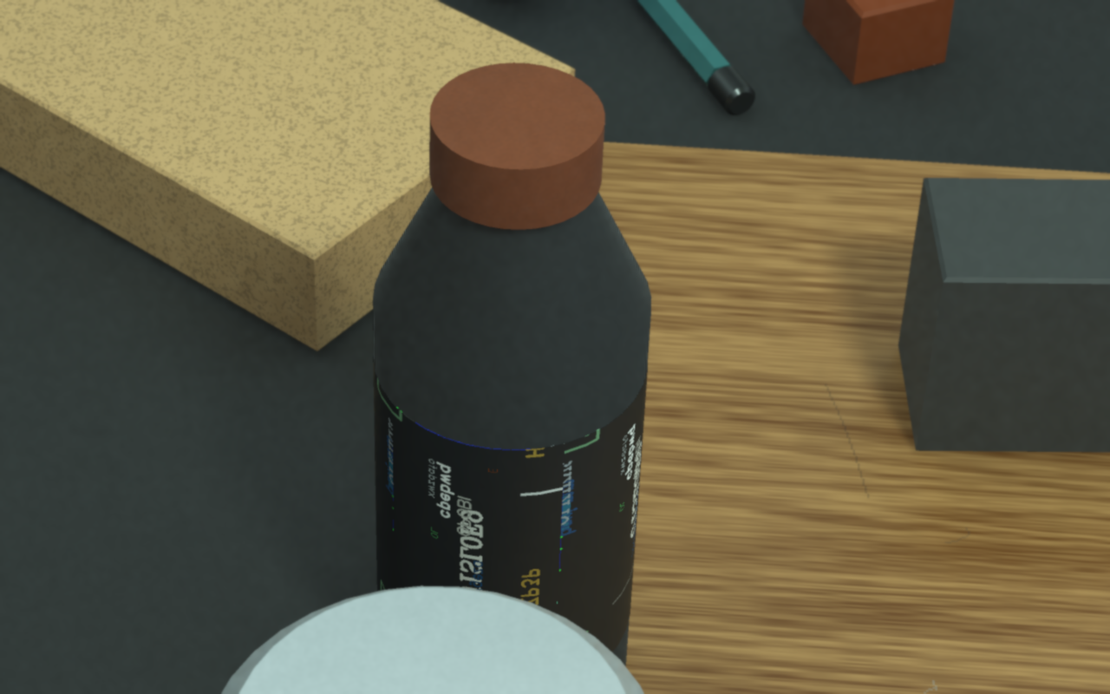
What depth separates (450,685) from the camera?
40.2cm

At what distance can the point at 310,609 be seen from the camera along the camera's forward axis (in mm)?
577

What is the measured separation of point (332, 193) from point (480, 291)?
0.512ft

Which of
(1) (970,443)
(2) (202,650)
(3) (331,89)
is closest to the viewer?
(2) (202,650)

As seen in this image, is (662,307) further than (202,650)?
Yes

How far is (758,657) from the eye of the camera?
568mm

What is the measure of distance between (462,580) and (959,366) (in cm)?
13.6

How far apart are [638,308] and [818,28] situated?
0.815 ft

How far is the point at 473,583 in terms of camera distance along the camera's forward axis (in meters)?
0.519

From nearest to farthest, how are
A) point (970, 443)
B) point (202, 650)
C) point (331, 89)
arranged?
point (202, 650) < point (970, 443) < point (331, 89)

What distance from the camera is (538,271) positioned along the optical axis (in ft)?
1.572

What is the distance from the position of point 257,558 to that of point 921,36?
23.7cm

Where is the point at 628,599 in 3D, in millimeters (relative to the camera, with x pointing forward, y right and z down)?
(546, 14, 49)

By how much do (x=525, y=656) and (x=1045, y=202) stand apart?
0.772 feet

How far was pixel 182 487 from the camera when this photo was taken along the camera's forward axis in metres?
0.602

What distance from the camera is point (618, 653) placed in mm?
553

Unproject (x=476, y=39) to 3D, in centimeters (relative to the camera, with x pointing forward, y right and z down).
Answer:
(67.6, -1.9, -7.4)

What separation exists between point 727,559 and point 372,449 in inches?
3.28

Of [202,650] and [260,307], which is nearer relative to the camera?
[202,650]

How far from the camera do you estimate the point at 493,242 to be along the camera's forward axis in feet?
1.567

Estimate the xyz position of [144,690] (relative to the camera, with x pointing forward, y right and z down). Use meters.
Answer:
(0.559, -0.082, 0.069)

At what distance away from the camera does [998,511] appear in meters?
0.602
